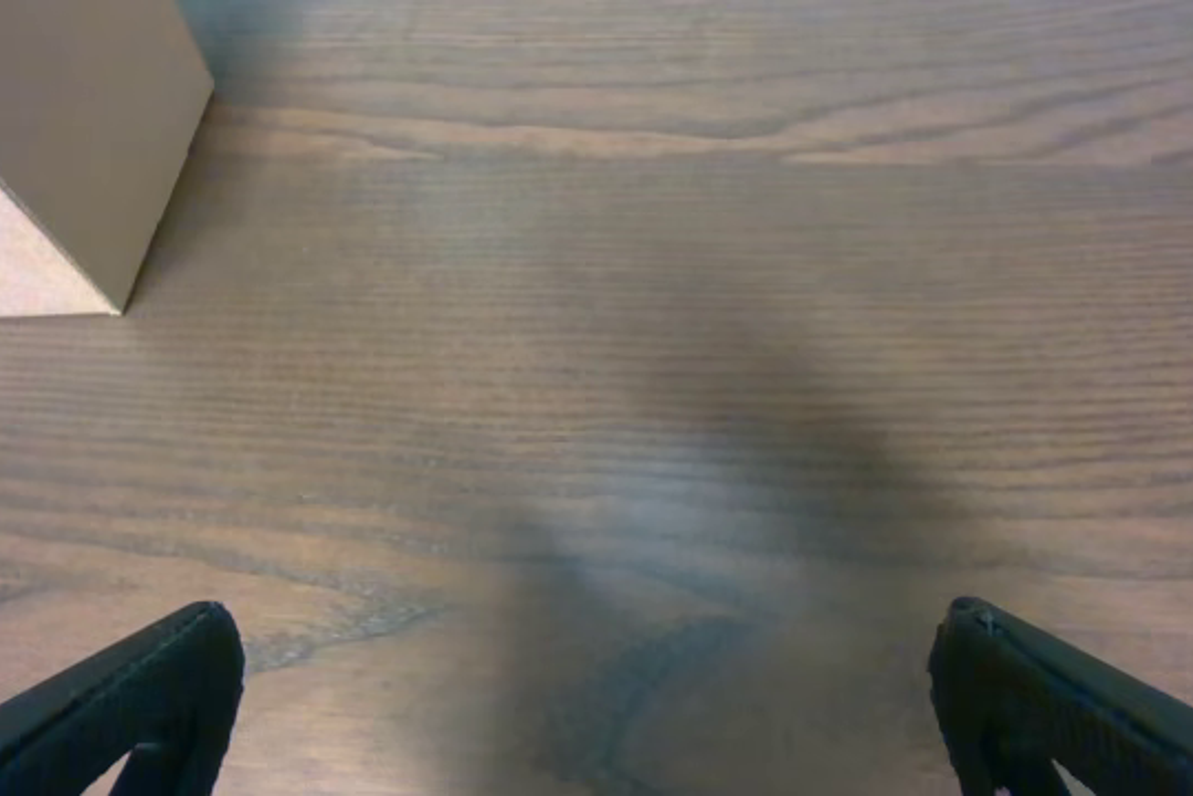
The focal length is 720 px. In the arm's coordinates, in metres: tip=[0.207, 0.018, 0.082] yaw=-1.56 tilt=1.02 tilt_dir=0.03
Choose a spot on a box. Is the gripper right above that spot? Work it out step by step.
Box: pixel (43, 91)
Spot straight below the gripper: (593, 755)
Gap right in the picture ≈ -0.162 m
Gap up in the picture ≈ 0.170 m
Picture right, in the arm's axes = (cos(yaw), sin(yaw)) = (cos(-1.56), sin(-1.56)) = (0.011, -1.000)
Picture up, in the arm's axes = (-sin(yaw), cos(yaw)) = (1.000, 0.011)
Move = gap right × picture right + gap up × picture up = -0.162 × (0.011, -1.000) + 0.170 × (1.000, 0.011) = (0.168, 0.164) m
Goal = tip + move = (0.207, 0.018) + (0.168, 0.164) = (0.375, 0.182) m
Length of the move = √(0.168² + 0.164²) = 0.235 m
Lined up (within 0.02 m)? 0.235 ≥ 0.02, so no
